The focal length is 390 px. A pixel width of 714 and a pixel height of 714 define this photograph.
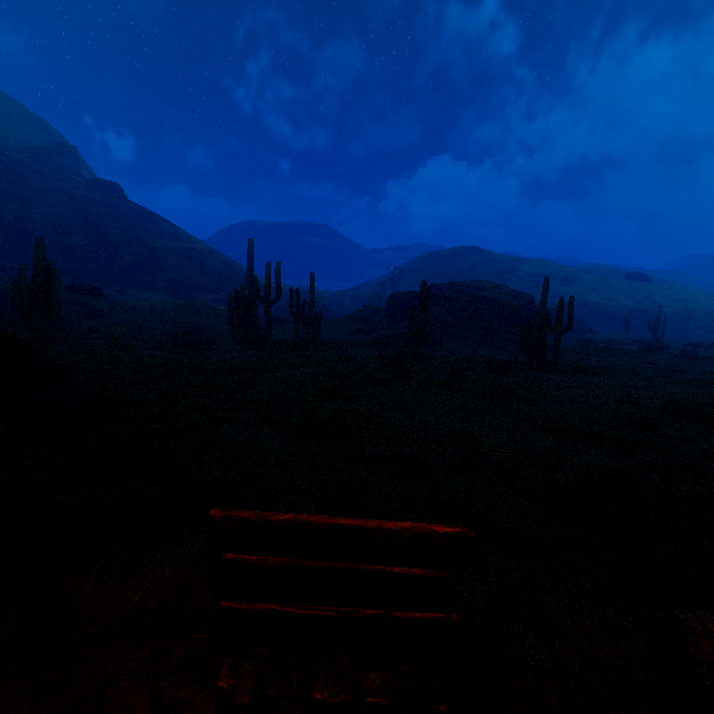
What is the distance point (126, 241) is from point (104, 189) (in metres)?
15.7

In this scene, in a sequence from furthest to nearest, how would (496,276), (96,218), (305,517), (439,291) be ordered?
1. (496,276)
2. (96,218)
3. (439,291)
4. (305,517)

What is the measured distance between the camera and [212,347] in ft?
59.1

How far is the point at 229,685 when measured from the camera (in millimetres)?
1761

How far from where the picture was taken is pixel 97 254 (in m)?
42.1

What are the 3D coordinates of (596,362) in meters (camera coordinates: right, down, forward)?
(11.83, 0.26, 19.46)

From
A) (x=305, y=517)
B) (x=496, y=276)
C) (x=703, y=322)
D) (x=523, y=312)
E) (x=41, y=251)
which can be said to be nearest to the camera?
(x=305, y=517)

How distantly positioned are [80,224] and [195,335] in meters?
32.2

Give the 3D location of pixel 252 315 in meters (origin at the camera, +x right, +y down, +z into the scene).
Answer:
(-5.69, -2.28, 20.85)

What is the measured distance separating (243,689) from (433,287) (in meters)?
34.5

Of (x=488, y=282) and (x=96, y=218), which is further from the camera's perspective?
(x=96, y=218)

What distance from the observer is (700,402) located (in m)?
11.0

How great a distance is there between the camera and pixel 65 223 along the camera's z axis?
42.5m

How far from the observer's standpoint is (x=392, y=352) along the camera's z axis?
744 inches

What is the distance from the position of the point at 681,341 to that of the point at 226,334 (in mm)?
46728

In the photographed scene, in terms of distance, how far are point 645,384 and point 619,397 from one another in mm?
3749

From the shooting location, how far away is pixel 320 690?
176 centimetres

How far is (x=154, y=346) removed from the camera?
688 inches

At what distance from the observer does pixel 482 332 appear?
2724 centimetres

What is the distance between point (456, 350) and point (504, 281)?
206 ft

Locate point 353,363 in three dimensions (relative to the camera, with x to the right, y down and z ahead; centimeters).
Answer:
(-12, 23, 1396)

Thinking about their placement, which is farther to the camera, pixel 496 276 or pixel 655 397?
pixel 496 276

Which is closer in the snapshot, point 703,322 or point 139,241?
point 139,241
